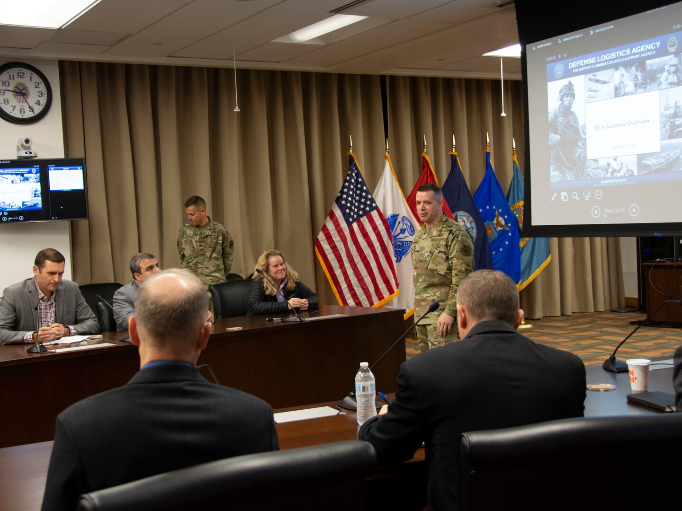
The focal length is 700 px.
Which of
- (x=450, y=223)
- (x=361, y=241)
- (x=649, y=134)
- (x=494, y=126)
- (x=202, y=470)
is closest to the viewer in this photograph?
(x=202, y=470)

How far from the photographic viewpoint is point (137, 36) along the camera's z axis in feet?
17.7

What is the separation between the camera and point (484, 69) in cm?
768

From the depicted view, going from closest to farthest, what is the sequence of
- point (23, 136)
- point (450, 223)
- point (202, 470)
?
point (202, 470), point (450, 223), point (23, 136)

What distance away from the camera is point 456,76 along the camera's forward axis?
26.0 ft

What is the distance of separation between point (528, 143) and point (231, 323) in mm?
2202

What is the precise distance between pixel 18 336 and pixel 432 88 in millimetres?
5567

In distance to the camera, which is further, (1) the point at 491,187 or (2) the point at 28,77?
(1) the point at 491,187

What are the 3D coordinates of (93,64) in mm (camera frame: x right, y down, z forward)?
(-2193, -1694, 6204)

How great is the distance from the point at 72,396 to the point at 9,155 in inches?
107

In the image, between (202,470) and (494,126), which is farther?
(494,126)

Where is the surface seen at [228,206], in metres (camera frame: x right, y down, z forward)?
(-1.10, -0.48, 6.83)

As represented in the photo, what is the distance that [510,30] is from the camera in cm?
579

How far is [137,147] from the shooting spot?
21.2 ft

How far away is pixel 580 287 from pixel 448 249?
5240mm

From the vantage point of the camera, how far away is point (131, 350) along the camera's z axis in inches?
155

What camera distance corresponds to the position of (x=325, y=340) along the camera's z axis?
4613 millimetres

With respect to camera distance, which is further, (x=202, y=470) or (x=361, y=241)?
(x=361, y=241)

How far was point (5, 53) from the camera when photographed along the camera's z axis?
5.53m

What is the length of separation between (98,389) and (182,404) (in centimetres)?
277

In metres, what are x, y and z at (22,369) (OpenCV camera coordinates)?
(-1.65, 0.59, 3.64)

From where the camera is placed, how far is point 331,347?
4637 millimetres

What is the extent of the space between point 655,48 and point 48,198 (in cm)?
455
